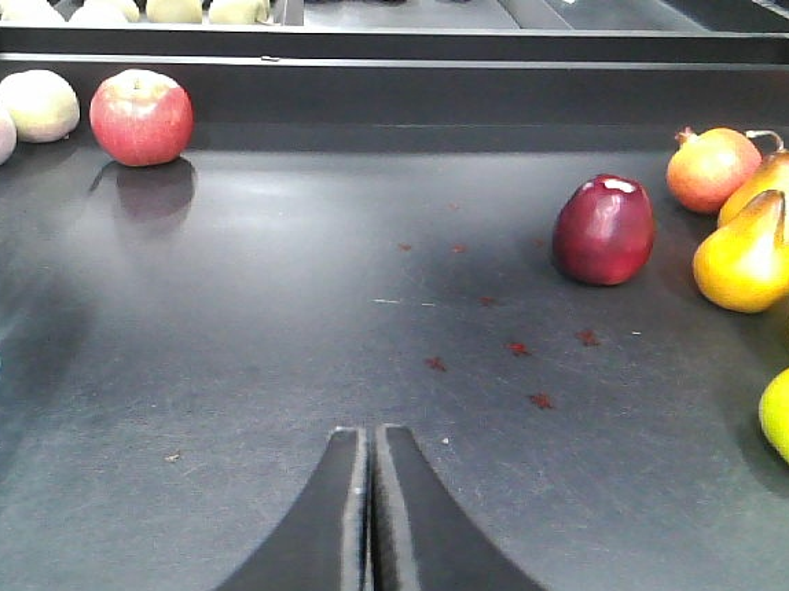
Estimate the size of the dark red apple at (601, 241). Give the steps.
Actual span ≈ 8.6 cm
Edge pixels: (591, 284), (618, 177)
Apparent span = sqrt((618 - 591)^2 + (284 - 177)^2) = 110 px
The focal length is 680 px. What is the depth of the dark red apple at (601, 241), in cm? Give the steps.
Distance = focal length * actual span / apparent span = 680 * 8.6 / 110 = 53.2 cm
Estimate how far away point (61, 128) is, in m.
0.748
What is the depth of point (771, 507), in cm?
39.2
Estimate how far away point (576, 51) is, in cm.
90.3
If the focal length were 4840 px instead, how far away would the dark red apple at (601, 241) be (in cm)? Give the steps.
Distance = focal length * actual span / apparent span = 4840 * 8.6 / 110 = 378.4 cm
